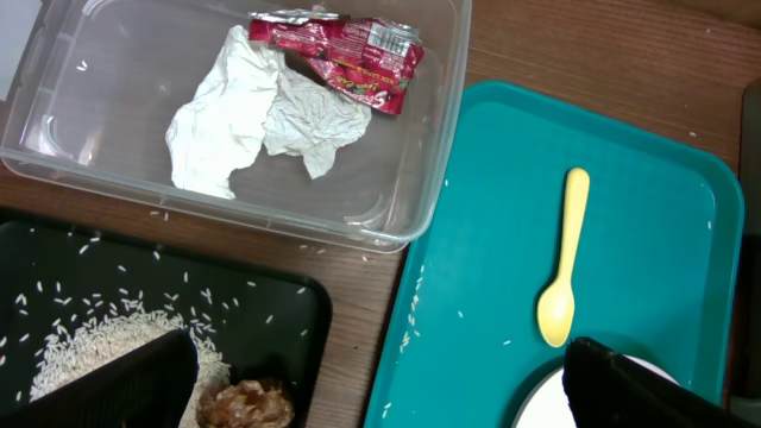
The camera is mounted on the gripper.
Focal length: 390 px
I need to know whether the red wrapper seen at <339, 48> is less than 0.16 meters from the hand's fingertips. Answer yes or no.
No
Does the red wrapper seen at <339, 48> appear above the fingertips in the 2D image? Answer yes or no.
Yes
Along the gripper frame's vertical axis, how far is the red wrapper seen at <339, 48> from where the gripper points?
0.056 meters up
